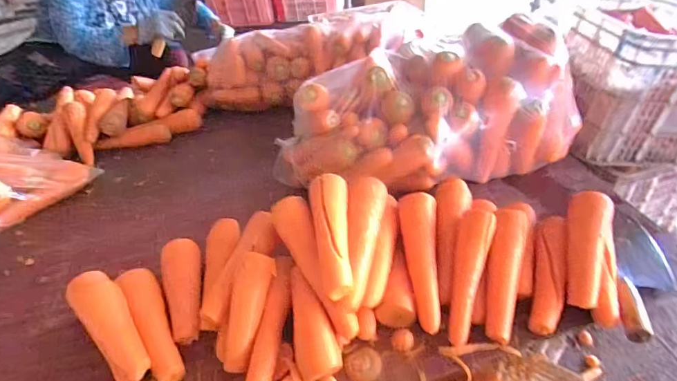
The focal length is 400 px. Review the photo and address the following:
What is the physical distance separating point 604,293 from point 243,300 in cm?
48.9

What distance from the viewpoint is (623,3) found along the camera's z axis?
1053 millimetres

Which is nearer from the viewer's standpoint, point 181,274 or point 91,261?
point 181,274

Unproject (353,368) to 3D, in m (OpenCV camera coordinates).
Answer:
(0.021, 0.231, 0.513)

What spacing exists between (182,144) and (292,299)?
605 mm

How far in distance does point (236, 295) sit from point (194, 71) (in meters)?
0.732

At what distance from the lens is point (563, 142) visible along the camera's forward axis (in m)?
0.709

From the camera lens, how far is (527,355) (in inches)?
21.63

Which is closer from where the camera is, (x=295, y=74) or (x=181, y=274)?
(x=181, y=274)

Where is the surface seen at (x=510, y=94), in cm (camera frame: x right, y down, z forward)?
(28.8, -16.0, 64.5)

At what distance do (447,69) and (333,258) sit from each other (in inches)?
15.37

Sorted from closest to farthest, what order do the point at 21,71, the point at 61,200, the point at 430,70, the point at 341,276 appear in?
1. the point at 341,276
2. the point at 430,70
3. the point at 61,200
4. the point at 21,71

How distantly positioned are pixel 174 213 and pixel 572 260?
0.705 metres

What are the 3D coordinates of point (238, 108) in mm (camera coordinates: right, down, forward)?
(-256, -214, 1064)

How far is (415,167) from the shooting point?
2.165 feet

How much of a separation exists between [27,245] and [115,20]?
3.226ft

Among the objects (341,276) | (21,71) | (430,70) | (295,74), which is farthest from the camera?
(21,71)

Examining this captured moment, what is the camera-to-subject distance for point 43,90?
1.413m

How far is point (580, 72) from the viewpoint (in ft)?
2.703

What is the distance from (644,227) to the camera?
2.092 ft

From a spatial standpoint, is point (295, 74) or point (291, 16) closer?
point (295, 74)

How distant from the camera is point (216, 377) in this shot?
52.3 cm

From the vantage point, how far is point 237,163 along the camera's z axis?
90.6 cm
